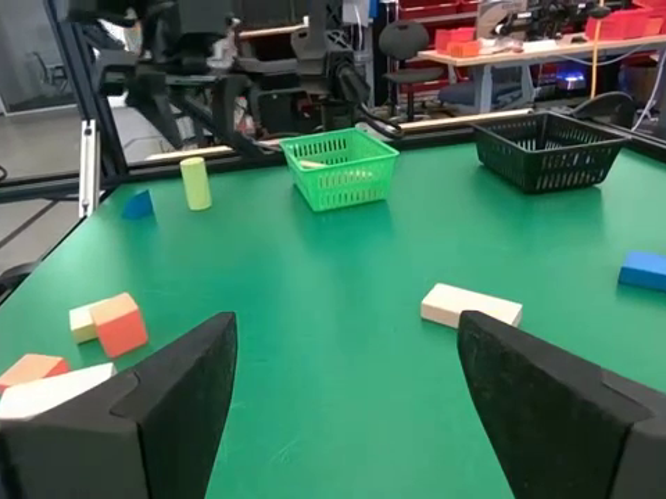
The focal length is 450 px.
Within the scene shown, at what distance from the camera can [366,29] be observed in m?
3.393

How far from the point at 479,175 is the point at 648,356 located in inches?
13.02

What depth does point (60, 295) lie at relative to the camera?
387 mm

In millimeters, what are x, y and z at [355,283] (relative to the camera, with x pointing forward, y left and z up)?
(376, -18, -28)

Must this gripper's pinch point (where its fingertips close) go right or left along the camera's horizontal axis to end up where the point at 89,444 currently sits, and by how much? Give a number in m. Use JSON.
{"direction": "left", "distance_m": 0.029}

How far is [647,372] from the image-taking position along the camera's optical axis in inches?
10.57

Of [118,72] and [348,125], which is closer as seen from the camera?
[118,72]

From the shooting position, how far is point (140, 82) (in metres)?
0.432

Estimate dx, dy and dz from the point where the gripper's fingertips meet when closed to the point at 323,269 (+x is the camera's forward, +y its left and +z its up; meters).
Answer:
(0.291, 0.012, 0.001)

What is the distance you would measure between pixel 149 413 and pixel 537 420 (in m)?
0.063

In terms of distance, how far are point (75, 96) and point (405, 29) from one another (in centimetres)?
295.9

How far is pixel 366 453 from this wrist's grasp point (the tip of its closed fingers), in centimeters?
15.0

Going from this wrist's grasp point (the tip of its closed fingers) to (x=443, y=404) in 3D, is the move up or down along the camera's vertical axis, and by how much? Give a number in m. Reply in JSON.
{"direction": "down", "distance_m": 0.068}

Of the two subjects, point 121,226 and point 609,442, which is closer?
point 609,442

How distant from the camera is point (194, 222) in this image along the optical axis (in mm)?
513

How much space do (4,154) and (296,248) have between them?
354.4 cm

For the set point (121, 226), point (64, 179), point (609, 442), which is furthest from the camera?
point (64, 179)

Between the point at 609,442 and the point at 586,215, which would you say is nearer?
the point at 609,442

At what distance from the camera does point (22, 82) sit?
13.006ft

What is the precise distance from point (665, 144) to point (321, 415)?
55.5cm

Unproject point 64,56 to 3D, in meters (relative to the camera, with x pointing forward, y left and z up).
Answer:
(0.560, 0.347, 0.250)

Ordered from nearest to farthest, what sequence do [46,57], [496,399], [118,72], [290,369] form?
[496,399] < [290,369] < [118,72] < [46,57]

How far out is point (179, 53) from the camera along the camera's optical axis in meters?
0.458

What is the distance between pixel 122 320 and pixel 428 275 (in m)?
0.237

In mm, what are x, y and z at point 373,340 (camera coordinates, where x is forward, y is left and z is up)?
(311, -27, -62)

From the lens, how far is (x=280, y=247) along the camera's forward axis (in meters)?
0.441

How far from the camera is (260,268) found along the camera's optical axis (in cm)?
41.1
